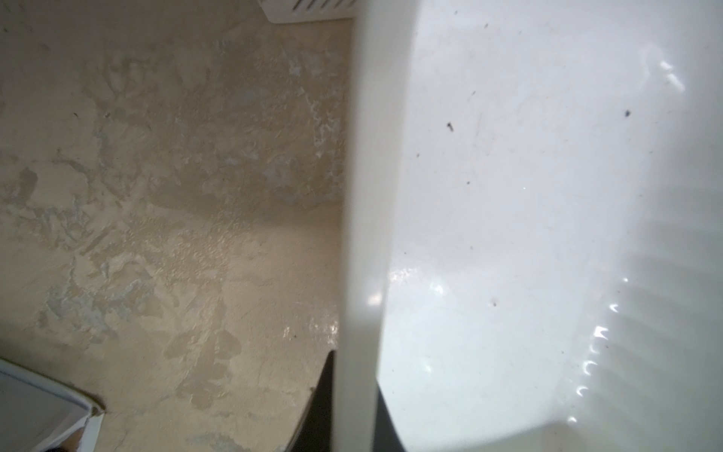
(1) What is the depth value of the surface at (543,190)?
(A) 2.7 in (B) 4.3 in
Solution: (B) 4.3 in
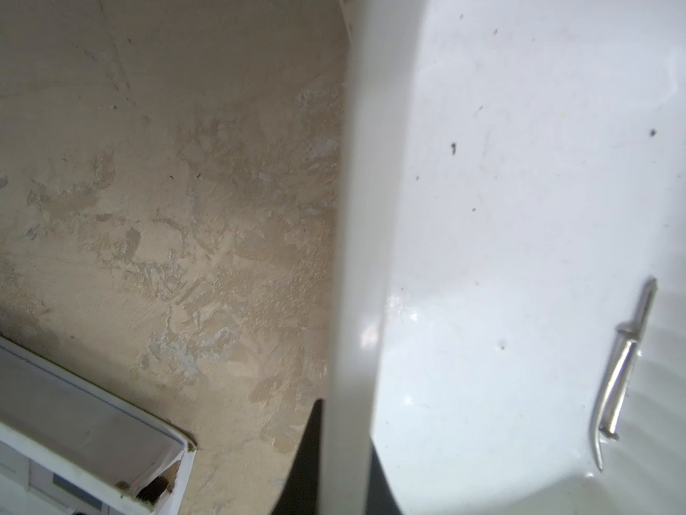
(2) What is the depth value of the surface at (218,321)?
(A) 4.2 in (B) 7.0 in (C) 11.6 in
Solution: (B) 7.0 in
